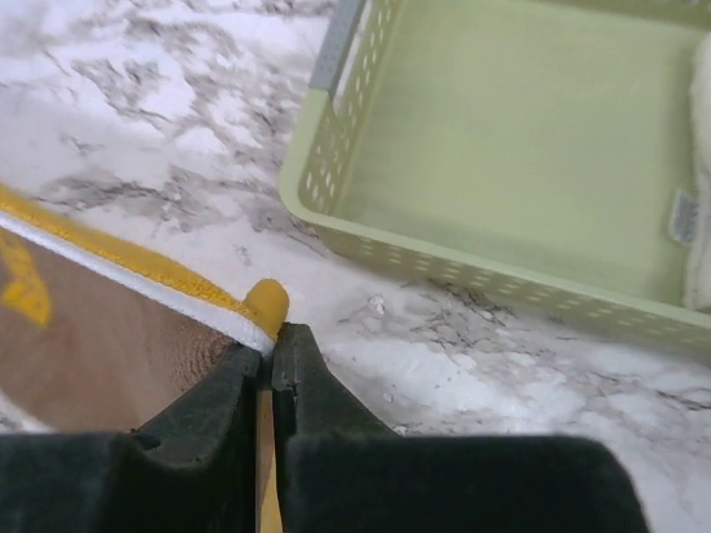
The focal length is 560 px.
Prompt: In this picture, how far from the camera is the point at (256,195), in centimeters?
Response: 34.5

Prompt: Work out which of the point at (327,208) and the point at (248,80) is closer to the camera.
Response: point at (327,208)

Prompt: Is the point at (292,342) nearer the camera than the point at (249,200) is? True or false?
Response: true

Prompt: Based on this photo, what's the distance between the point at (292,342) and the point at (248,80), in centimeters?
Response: 28.5

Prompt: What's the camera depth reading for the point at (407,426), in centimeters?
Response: 30.9

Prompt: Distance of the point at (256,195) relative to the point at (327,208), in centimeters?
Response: 5.9

